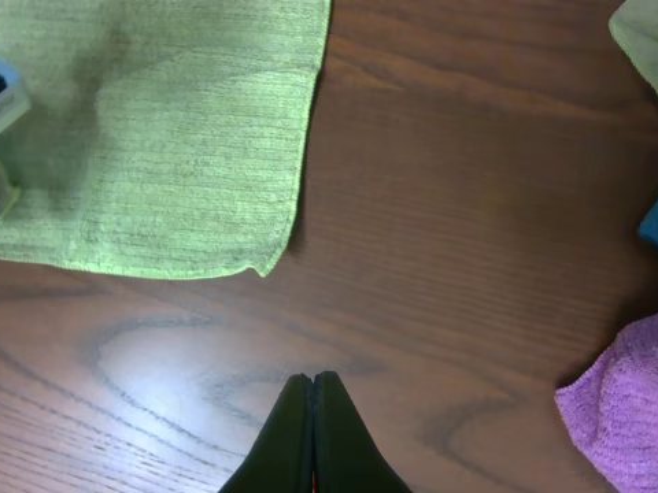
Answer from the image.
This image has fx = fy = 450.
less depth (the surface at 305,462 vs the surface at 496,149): the surface at 305,462
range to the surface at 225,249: 29.7 cm
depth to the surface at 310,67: 30.5 cm
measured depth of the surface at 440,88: 30.0 cm
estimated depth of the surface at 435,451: 27.9 cm
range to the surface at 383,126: 30.0 cm
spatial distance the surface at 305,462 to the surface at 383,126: 26.2 cm
